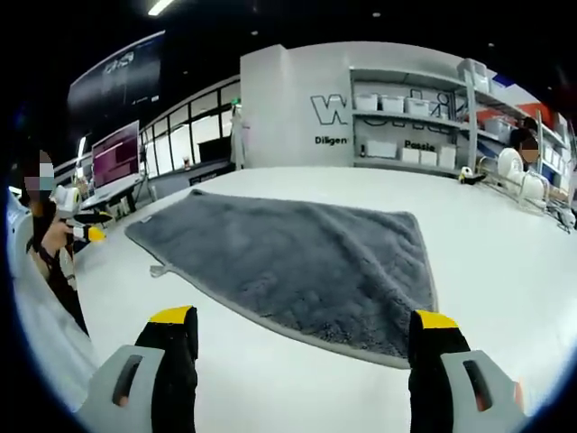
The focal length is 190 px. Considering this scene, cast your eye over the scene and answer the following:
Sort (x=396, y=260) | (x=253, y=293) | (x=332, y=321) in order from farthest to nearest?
(x=396, y=260), (x=253, y=293), (x=332, y=321)

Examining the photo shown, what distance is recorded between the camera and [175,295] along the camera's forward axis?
0.641 feet

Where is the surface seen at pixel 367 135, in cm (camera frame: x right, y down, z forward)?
(95.0, -124.3, 233.3)

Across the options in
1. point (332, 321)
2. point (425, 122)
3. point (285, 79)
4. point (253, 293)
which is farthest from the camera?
point (285, 79)

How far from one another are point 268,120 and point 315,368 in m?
3.00

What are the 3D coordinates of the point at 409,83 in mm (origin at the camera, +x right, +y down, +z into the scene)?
(1498, -1920, 1720)

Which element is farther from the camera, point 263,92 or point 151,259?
point 263,92

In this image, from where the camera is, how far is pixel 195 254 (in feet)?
0.89

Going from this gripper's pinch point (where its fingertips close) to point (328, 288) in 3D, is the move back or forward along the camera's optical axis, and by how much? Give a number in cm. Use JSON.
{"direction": "forward", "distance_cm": 6.9}

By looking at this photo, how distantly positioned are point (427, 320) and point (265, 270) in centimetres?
19.0

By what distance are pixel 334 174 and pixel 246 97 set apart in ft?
8.42

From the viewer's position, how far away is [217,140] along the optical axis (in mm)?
3498

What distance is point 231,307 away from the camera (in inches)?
7.07

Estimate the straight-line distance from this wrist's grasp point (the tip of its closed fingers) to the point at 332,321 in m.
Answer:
0.05

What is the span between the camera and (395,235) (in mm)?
286

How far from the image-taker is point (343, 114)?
2325 millimetres

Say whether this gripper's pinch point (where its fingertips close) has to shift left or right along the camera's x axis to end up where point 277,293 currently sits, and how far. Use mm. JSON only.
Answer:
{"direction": "left", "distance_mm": 34}

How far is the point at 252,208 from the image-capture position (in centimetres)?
42.8

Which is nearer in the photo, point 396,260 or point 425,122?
point 396,260

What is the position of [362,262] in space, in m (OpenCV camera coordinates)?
(0.077, 0.045, 0.219)

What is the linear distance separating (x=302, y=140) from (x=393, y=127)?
1354 millimetres

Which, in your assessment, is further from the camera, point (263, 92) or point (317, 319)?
point (263, 92)

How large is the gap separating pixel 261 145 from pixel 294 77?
1228mm

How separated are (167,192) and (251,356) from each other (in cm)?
290.7

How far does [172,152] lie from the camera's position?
4226 mm

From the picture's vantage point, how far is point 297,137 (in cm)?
264.5

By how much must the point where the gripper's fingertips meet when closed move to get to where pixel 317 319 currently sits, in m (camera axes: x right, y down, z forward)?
(0.006, 0.032, 0.033)
